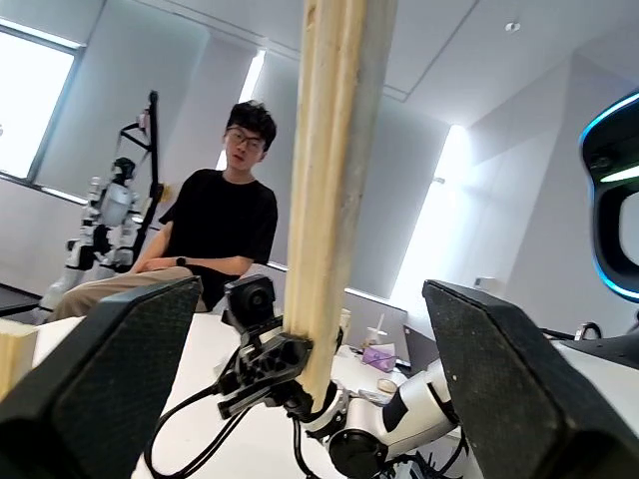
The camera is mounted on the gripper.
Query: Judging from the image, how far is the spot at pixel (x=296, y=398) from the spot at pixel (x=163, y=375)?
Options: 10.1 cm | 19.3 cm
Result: 19.3 cm
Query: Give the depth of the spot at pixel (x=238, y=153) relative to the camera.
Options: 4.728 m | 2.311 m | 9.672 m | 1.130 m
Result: 1.130 m
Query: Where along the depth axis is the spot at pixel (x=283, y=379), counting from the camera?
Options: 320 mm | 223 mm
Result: 223 mm
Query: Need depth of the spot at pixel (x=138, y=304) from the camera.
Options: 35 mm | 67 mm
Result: 67 mm
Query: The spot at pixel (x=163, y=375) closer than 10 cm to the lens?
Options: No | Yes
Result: Yes
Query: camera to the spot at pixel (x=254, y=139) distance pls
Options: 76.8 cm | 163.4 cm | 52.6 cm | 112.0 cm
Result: 112.0 cm
